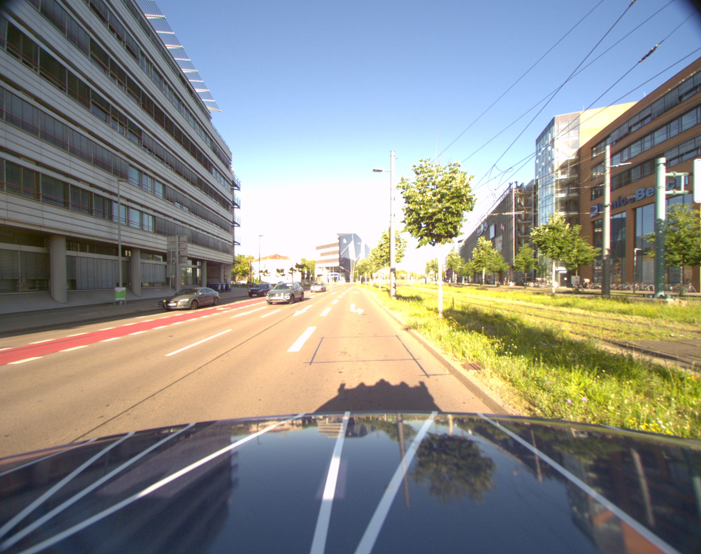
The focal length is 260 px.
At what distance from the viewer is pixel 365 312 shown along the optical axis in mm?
12996

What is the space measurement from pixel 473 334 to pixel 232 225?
46.0 metres

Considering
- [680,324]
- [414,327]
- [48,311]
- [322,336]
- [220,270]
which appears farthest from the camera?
[220,270]

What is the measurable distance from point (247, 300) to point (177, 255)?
21.8 feet

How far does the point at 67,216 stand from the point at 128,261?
6.50 metres

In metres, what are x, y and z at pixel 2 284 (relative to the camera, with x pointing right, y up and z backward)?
(-17.17, -0.38, -12.58)

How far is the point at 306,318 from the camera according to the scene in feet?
37.7

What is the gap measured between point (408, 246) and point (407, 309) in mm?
8619

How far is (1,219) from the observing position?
1152 centimetres

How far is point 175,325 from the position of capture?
10781mm

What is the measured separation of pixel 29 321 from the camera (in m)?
11.5

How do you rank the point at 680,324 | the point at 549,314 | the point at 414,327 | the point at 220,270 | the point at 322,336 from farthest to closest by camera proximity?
the point at 220,270 > the point at 549,314 > the point at 680,324 > the point at 322,336 > the point at 414,327

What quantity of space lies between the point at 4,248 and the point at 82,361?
12929 mm

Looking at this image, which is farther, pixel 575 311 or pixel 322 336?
pixel 575 311

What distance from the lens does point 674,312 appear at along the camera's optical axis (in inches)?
446

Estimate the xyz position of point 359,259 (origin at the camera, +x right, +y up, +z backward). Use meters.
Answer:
(2.45, 4.30, -65.94)

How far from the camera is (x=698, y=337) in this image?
25.1ft

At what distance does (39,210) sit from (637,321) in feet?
91.3

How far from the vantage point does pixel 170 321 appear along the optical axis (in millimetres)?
11925

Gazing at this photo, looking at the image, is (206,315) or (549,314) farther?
(206,315)

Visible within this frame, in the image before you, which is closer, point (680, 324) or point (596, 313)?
point (680, 324)

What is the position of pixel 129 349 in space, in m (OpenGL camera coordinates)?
(-6.07, -1.98, -6.98)

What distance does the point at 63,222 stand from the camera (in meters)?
14.3
